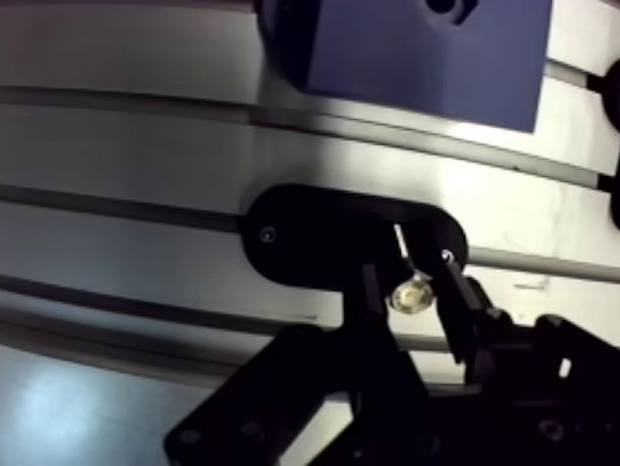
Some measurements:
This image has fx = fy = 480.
distance from camera to the slotted table located at <114, 161>: 207 millimetres
d(the black oval fixture located at <318, 232>, the slotted table located at <114, 161>): 101 millimetres
distance between the blue block located at <423, 57> and the spot at <62, 311>: 212 millimetres
depth separation the blue block located at <423, 57> to the spot at <62, 311>: 94 millimetres
the black oval fixture located at <318, 232> z distance from camera: 209 millimetres
camera-to-spot at <50, 388> distance: 223 millimetres
distance between the spot at <618, 262> and the spot at <599, 114>: 85 millimetres
